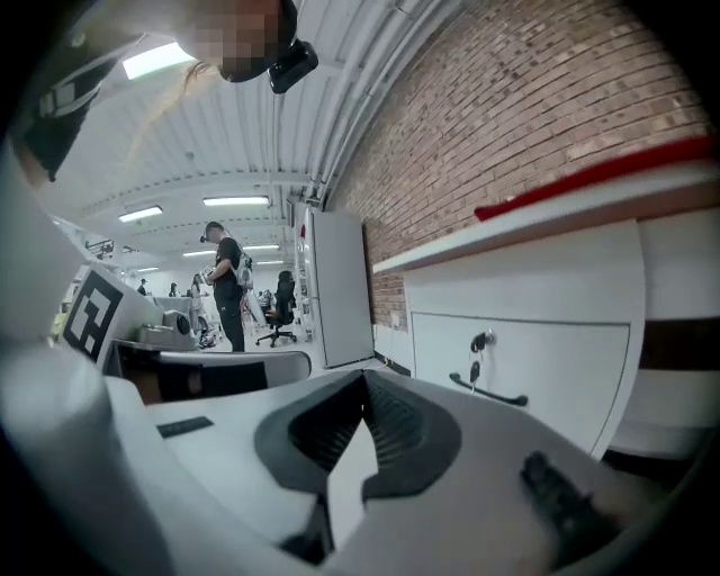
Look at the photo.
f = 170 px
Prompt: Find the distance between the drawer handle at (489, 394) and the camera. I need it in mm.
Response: 160 mm

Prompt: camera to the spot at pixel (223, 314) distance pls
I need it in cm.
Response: 134.7 cm

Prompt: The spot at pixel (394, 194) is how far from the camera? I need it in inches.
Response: 48.7 in

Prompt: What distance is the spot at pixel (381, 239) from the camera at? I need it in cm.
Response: 147.4 cm

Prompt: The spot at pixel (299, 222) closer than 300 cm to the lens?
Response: No

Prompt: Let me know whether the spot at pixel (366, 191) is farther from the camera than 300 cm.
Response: No

